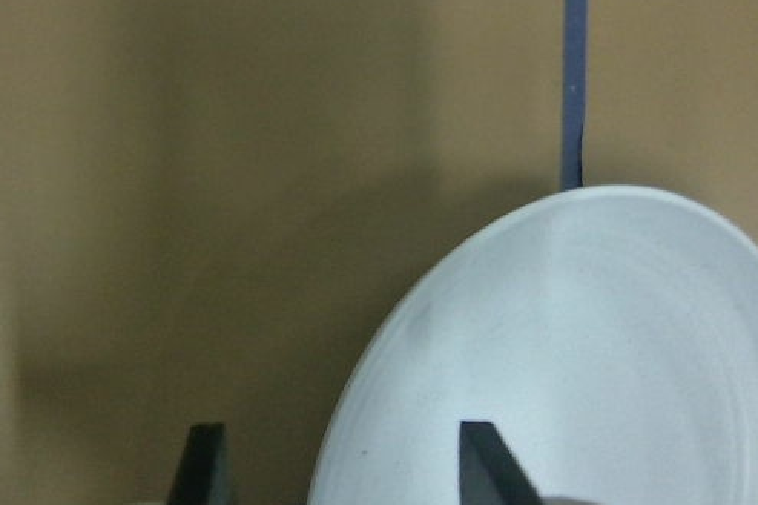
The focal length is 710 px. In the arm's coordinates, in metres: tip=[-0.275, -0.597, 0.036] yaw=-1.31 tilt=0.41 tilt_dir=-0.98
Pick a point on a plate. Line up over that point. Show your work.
Plate: pixel (597, 324)
Going straight down, the gripper lands at: (277, 415)
Gap right in the picture ≈ 0.114 m
Gap up in the picture ≈ 0.017 m
Picture right, in the arm's axes = (cos(yaw), sin(yaw)) = (cos(-1.31), sin(-1.31)) = (0.258, -0.966)
Picture up, in the arm's axes = (-sin(yaw), cos(yaw)) = (0.966, 0.258)
Move = gap right · picture right + gap up · picture up = 0.114 · (0.258, -0.966) + 0.017 · (0.966, 0.258) = (0.046, -0.106) m
New position = tip + move = (-0.275, -0.597) + (0.046, -0.106) = (-0.229, -0.703) m
Distance to move = √(0.046² + (-0.106)²) = 0.116 m
Already lined up (within 0.02 m)? 0.116 ≥ 0.02, so no
